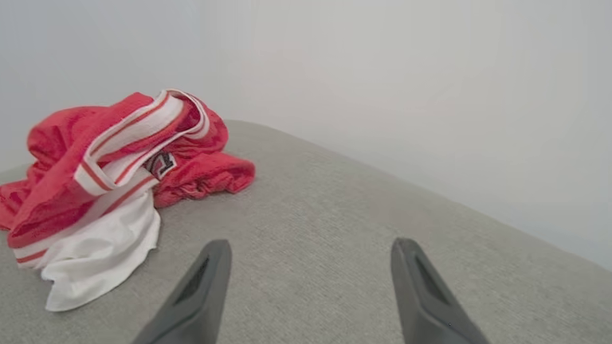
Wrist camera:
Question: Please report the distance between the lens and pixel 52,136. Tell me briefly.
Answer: Estimated at 318 mm.

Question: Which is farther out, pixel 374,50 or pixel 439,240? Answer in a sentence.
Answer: Pixel 374,50 is more distant.

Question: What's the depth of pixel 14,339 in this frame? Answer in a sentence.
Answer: Its depth is about 227 mm.

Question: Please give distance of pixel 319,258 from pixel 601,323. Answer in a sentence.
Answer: The distance is about 197 mm.

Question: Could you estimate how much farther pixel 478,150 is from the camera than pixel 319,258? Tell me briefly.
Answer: Estimated 207 mm.

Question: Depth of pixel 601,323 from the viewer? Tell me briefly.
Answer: 262 mm or so.

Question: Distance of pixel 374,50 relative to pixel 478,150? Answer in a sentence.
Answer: I'd say 200 mm.

